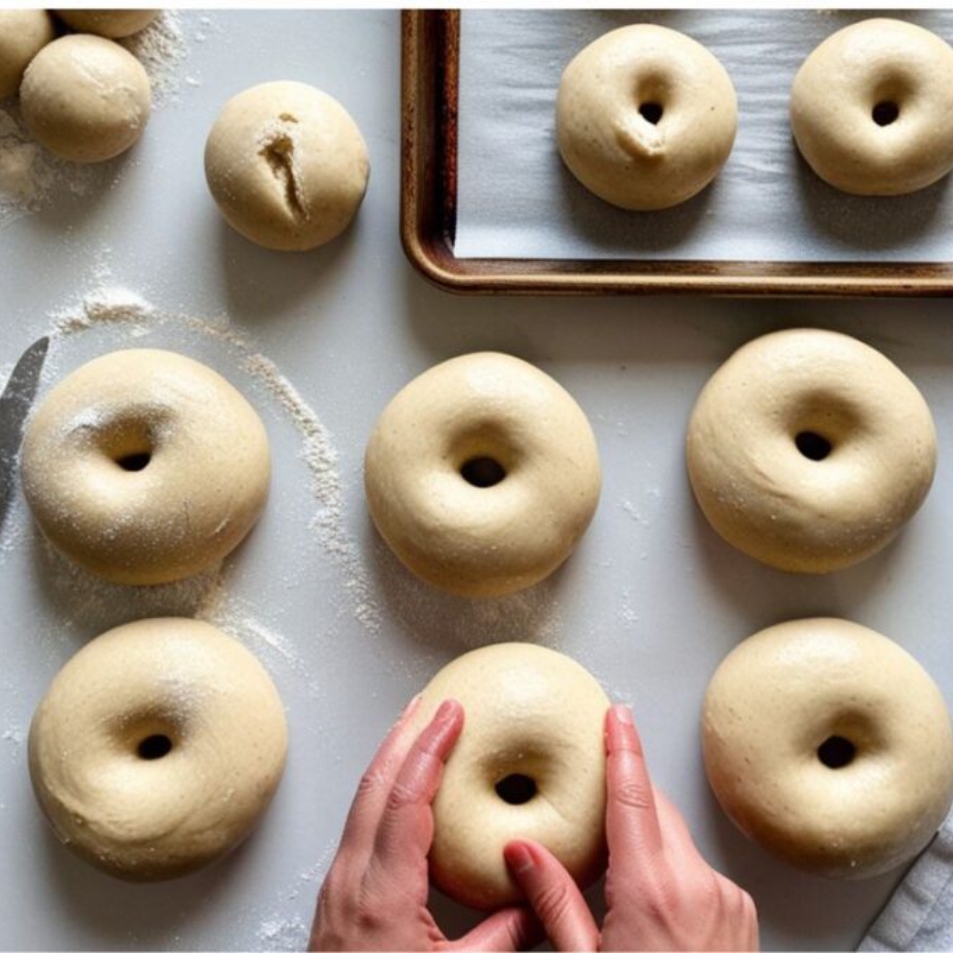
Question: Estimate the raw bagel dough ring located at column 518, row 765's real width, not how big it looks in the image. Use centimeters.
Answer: 10.0 cm

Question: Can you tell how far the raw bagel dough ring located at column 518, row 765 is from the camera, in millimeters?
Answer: 734 mm

